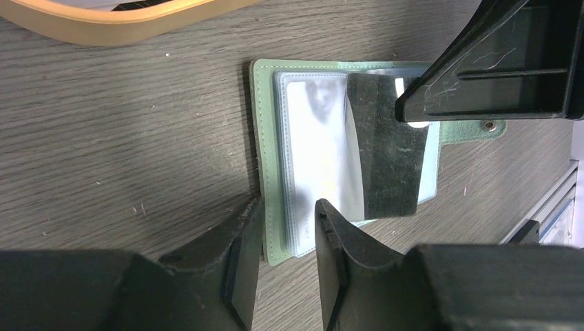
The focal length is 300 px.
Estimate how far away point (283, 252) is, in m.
0.16
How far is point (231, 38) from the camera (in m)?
0.13
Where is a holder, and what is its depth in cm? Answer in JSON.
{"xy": [124, 27], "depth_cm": 7.8}
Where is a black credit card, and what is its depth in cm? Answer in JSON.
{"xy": [387, 162], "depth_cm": 18.0}
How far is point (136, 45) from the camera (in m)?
0.11
